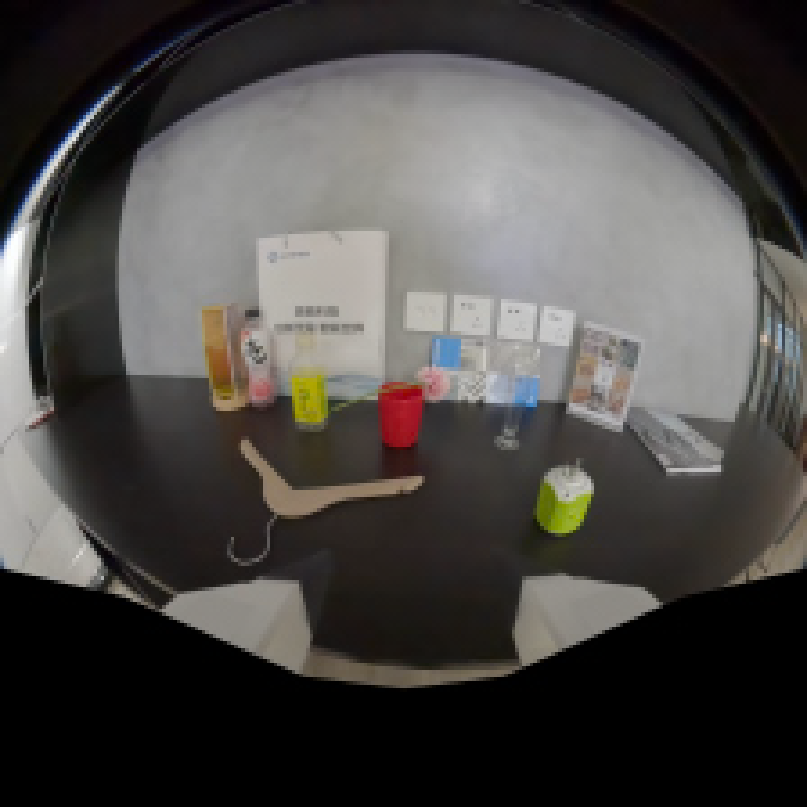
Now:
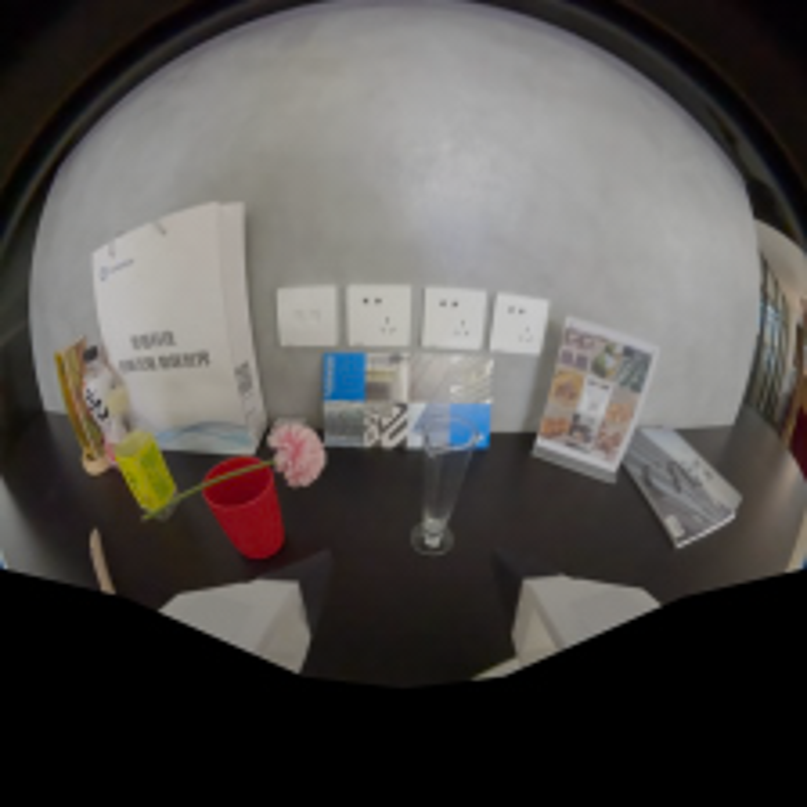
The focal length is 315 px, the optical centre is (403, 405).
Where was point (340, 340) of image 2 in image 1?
[445, 329]
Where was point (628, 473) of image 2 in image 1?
[632, 429]
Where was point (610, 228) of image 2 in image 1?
[617, 263]
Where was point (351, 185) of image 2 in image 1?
[456, 231]
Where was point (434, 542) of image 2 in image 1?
[508, 442]
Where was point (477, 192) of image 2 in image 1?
[532, 241]
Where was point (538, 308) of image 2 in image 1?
[569, 316]
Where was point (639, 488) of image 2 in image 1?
[639, 438]
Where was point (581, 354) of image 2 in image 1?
[595, 345]
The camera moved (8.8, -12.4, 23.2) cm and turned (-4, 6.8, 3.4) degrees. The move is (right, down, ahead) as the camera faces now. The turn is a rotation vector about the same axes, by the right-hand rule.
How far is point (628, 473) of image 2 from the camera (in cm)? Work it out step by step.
Match in image 1: (632, 429)
Lens distortion: too large to triangulate
Depth by eye ≈ 40.3 cm
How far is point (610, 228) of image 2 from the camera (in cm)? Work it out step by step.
Match in image 1: (617, 263)
Lens distortion: too large to triangulate
Depth by eye ≈ 35.5 cm
